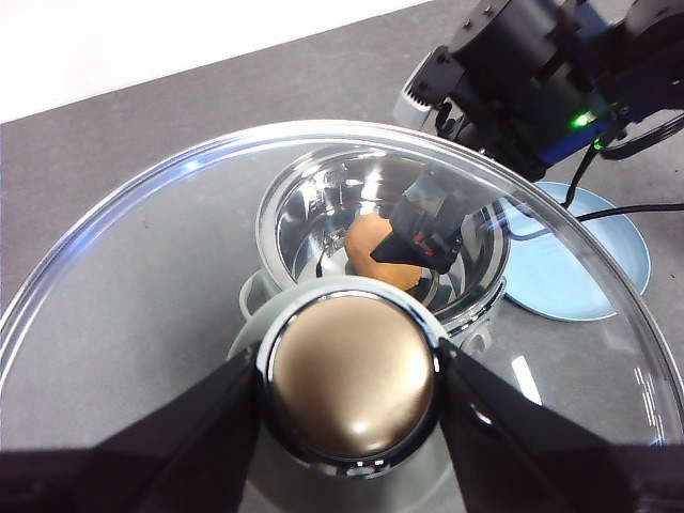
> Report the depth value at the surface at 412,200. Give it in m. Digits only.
0.305
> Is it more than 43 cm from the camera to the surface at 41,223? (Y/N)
Y
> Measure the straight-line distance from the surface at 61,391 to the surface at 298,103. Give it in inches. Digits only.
20.3
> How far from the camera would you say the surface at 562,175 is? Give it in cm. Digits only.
67.9
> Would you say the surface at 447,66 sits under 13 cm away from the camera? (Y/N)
N
